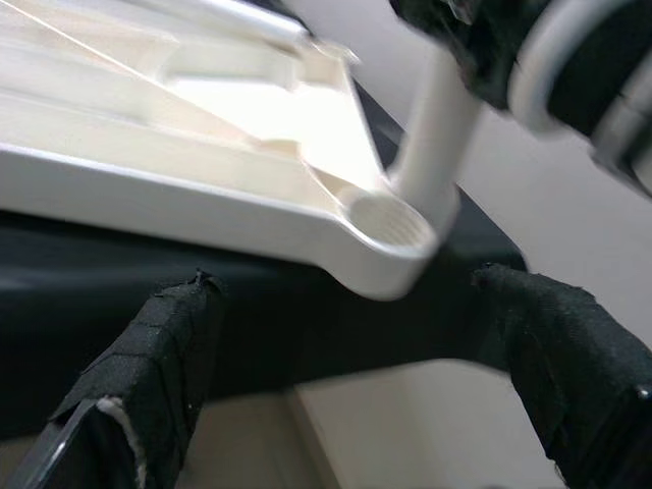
Input: From this vantage point, how far off is the point at column 536, row 394? No need to be exact.
Output: approx. 8 cm
Input: Of the point at column 230, row 250 and the point at column 610, row 355, which one is farther from the camera?
Output: the point at column 230, row 250
Input: which one is more distant the point at column 220, row 290 or the point at column 152, row 334
Output: the point at column 220, row 290
Input: How far is the point at column 220, row 290 located from the point at column 152, row 334? No need to be exact.
Output: approx. 3 cm
Input: For this image, determine the depth of the point at column 328, row 195. No need to be exact.
Output: approx. 23 cm
Input: From where this photo was taken, how far away is the point at column 116, row 375? No need to be exact.
Output: approx. 6 cm
